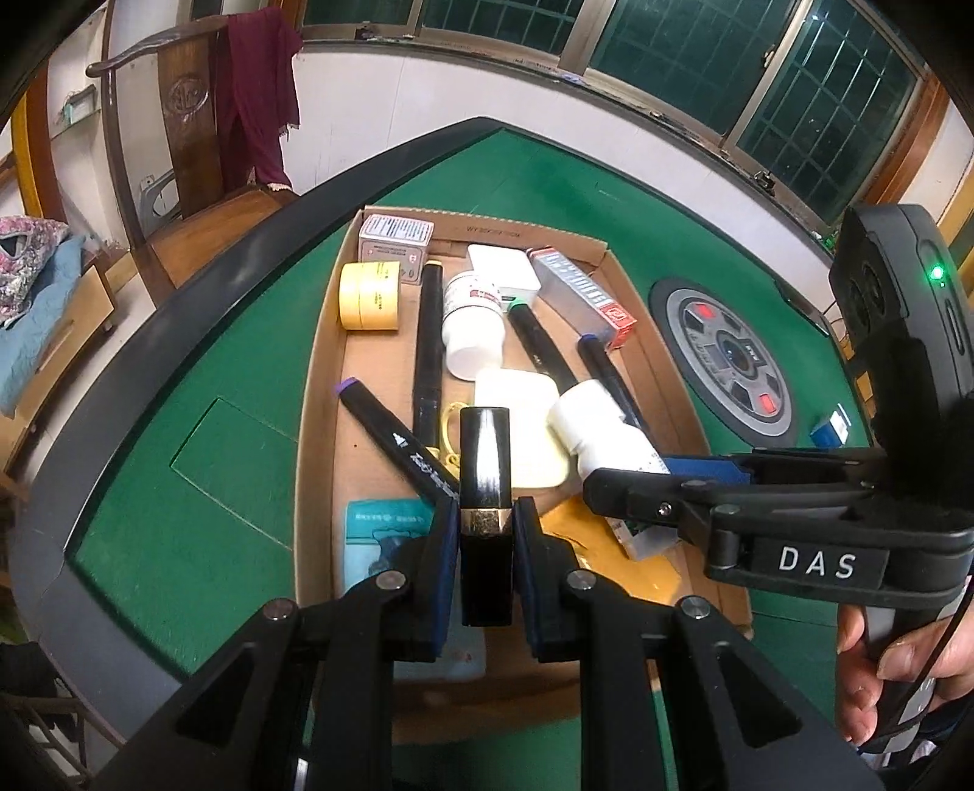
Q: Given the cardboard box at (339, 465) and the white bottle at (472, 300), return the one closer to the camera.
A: cardboard box
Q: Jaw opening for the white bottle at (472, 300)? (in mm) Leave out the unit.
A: 33
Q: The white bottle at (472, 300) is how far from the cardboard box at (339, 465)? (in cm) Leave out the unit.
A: 11
